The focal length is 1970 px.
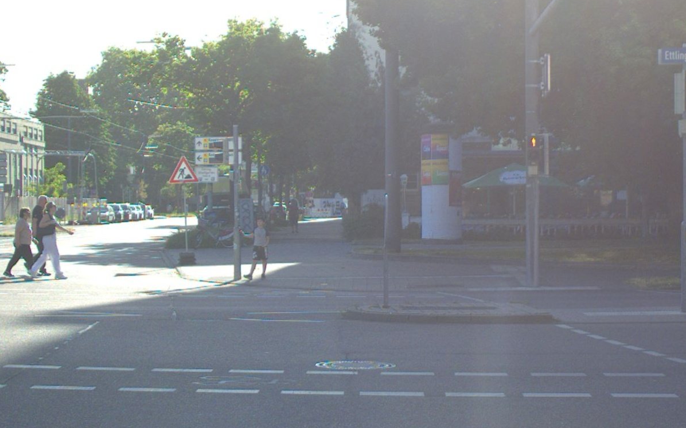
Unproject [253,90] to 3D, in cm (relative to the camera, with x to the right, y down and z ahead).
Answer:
(-360, -493, 7879)

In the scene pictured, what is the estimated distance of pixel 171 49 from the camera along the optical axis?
7794 centimetres

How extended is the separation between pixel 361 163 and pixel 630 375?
54666 mm

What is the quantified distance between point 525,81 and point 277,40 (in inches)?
1252

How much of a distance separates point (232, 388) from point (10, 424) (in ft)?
10.9

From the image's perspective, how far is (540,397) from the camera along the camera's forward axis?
16323 millimetres

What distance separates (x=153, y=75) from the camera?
259 ft

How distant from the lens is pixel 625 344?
21.5 m

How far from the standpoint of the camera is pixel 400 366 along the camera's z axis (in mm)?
18840

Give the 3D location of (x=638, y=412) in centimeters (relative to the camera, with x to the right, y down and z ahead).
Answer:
(231, 154, 1534)

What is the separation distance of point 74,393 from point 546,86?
25.6 meters

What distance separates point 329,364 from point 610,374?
273 centimetres

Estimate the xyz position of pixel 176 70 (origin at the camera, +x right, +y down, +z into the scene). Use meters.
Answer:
(-6.64, -5.71, 78.77)

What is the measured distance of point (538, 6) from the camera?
45.7 meters

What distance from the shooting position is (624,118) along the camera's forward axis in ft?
155

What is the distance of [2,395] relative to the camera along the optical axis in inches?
623

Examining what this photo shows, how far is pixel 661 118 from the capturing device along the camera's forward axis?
4432 cm
